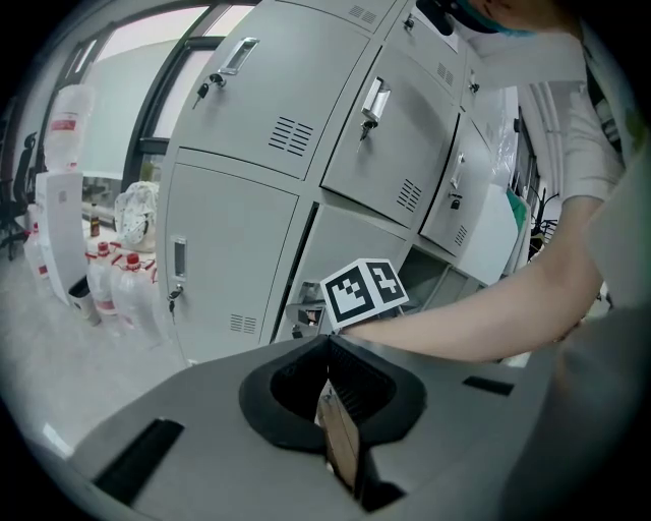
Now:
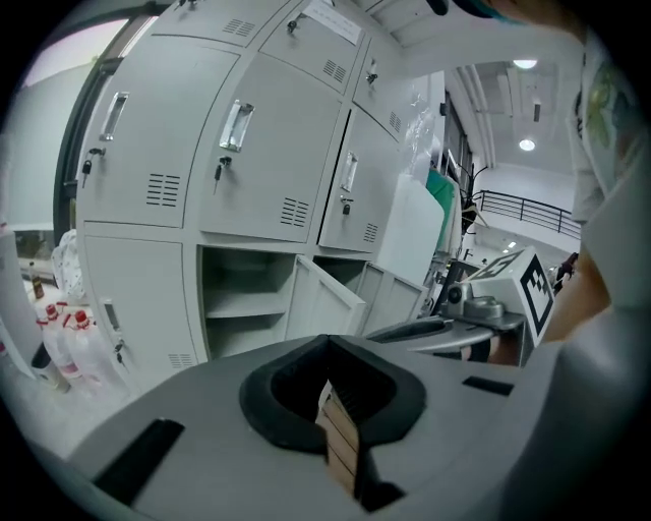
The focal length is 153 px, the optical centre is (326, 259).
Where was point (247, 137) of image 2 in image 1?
[384, 113]
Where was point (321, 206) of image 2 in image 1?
[430, 196]
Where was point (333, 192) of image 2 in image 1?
[443, 186]
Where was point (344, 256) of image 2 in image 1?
[434, 253]
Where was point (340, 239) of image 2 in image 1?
[443, 233]
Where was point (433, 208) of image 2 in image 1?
[512, 226]
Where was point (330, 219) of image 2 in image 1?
[437, 211]
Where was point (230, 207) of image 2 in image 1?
[360, 172]
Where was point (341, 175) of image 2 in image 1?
[452, 171]
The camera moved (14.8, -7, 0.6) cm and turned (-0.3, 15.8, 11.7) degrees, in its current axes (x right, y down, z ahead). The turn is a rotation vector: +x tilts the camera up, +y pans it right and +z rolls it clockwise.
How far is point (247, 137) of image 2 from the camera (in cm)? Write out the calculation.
In image 1: (384, 113)
Lens distortion: too large to triangulate
Estimated depth ≈ 23.9 cm
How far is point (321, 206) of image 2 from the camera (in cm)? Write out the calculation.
In image 1: (430, 196)
Lens distortion: too large to triangulate
Estimated depth ≈ 40.1 cm
